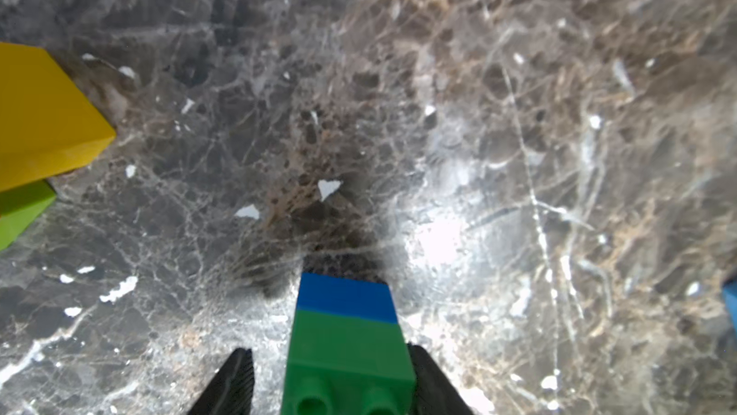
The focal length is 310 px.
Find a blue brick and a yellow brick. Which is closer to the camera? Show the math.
Blue brick: pixel (329, 294), depth ≈ 9.9 cm
Yellow brick: pixel (0, 87), depth ≈ 7.4 cm
Comparison: 7.4 < 9.9
Closer: yellow brick
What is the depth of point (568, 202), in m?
0.100
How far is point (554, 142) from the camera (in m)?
0.095
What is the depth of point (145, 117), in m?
0.098
